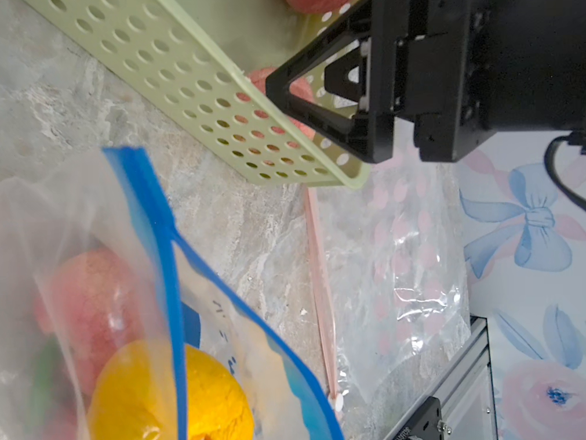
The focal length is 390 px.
Of the two, the point at <107, 71> and the point at <174, 181>, which is closest to the camera?
point at <107, 71>
Relative to the camera, is the point at <239, 121> farther off than the point at <313, 345>?
No
Tell me how far into the scene the point at <124, 96> sits, measured from the camera. Answer in inches. No need to be exact.
9
Judging from the image, how far is the point at <107, 71> from the point at <174, 181>? Answer in inches. No need to be exact.
3
